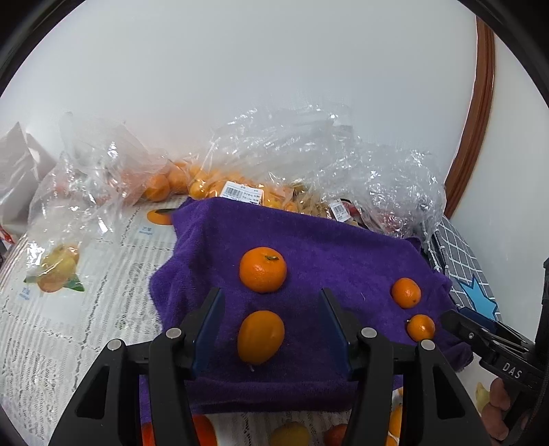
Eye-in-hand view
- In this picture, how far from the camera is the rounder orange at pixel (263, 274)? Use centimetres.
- Approximately 17.4 cm
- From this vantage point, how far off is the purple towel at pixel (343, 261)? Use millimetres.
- Approximately 270 mm
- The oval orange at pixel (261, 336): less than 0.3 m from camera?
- Yep
